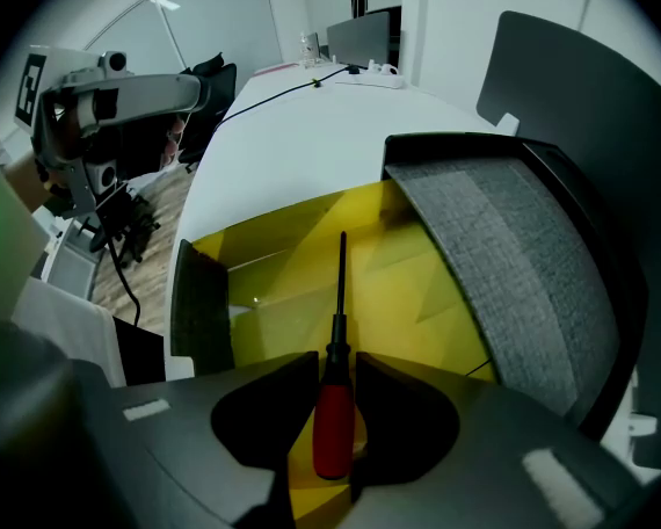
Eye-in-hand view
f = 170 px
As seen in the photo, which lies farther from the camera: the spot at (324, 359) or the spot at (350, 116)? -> Seen from the camera, of the spot at (324, 359) and the spot at (350, 116) the further one is the spot at (350, 116).
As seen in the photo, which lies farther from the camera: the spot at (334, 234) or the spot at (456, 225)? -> Seen from the camera, of the spot at (334, 234) and the spot at (456, 225) the further one is the spot at (334, 234).
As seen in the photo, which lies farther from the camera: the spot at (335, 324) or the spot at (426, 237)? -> Seen from the camera, of the spot at (335, 324) and the spot at (426, 237) the further one is the spot at (426, 237).
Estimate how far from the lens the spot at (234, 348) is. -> Along the camera's viewing axis, the spot at (234, 348) is 12.0 centimetres out.
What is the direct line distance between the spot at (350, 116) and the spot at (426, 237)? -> The direct distance between the spot at (350, 116) and the spot at (426, 237) works out to 28.3 centimetres.
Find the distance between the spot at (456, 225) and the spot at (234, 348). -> Straight-line distance, the spot at (456, 225) to the spot at (234, 348): 17.0 centimetres.
